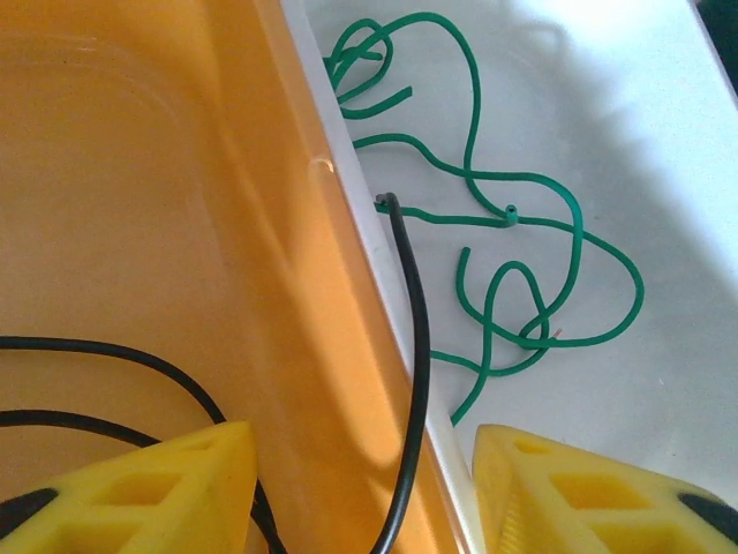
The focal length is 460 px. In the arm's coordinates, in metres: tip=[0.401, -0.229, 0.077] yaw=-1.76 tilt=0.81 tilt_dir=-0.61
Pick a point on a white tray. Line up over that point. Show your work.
White tray: at (611, 100)
Spot straight below the gripper: (362, 445)
Offset right in the image ≈ 0.126 m
Offset up in the image ≈ 0.137 m
Image right, in the arm's axes = (cos(yaw), sin(yaw)) = (cos(-1.76), sin(-1.76)) = (-0.188, -0.982)
Image up, in the arm's axes = (-sin(yaw), cos(yaw)) = (0.982, -0.188)
Move = offset right × image right + offset up × image up = 0.126 × (-0.188, -0.982) + 0.137 × (0.982, -0.188) = (0.111, -0.149) m
Target = tip + move = (0.401, -0.229) + (0.111, -0.149) = (0.512, -0.378) m
Length of the move = √(0.111² + (-0.149)²) = 0.186 m
Lined up before moving (within 0.02 m)? 0.186 ≥ 0.02, so no
